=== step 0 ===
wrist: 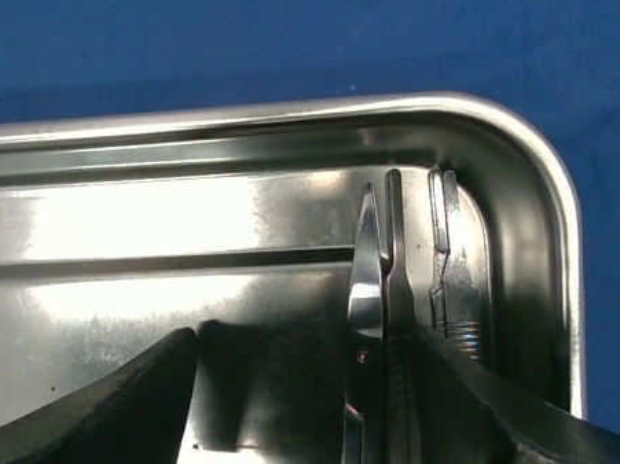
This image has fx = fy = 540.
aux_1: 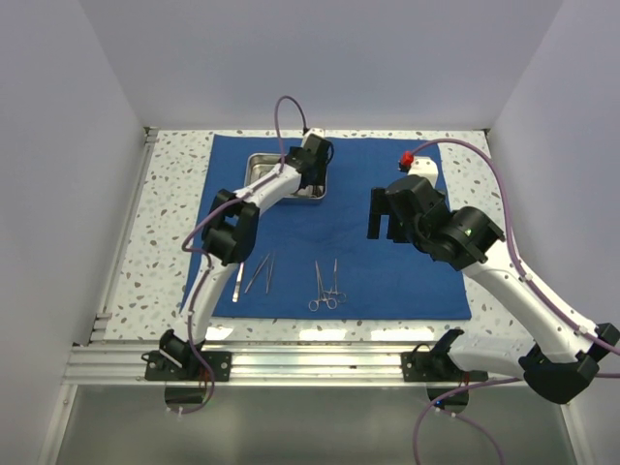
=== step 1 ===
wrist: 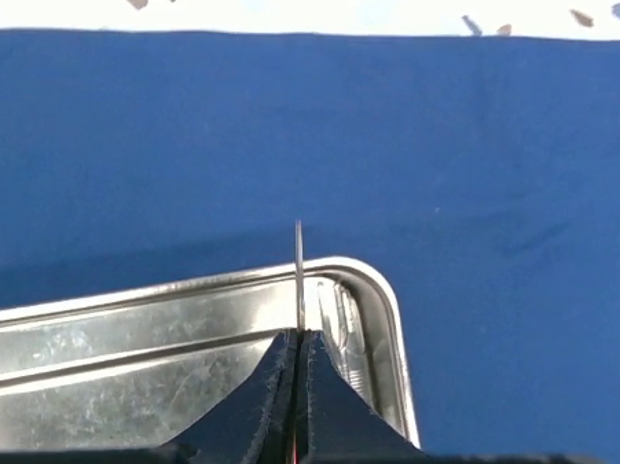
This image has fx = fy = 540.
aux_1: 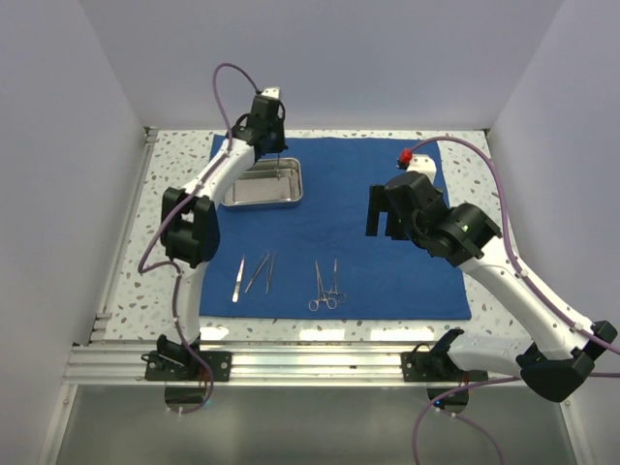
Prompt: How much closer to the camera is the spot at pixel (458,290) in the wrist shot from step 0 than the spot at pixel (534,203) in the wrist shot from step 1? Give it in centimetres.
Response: 16.6

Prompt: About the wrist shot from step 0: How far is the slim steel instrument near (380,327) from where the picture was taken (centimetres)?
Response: 13.2

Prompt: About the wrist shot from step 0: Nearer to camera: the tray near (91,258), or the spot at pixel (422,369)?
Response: spot at pixel (422,369)

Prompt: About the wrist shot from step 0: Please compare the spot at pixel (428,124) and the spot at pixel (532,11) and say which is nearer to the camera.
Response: spot at pixel (428,124)

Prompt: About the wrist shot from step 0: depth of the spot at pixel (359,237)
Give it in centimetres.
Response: 13.7

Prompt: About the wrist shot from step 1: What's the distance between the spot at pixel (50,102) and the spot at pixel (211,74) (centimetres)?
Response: 7.9

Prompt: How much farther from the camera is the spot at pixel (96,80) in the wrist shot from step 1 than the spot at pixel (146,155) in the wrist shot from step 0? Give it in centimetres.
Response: 12.9

